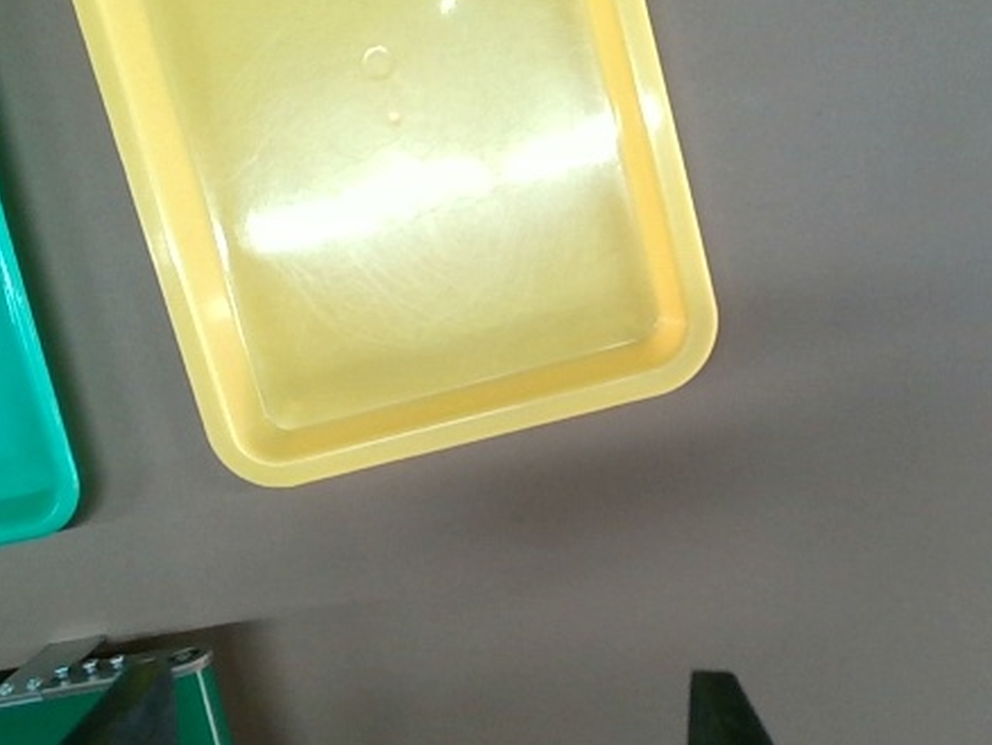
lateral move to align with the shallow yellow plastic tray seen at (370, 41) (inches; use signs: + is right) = -2.0
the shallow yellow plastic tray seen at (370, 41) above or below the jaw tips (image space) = above
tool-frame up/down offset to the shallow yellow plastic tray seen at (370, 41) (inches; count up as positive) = 7.6
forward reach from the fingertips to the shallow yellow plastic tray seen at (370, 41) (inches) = 12.0
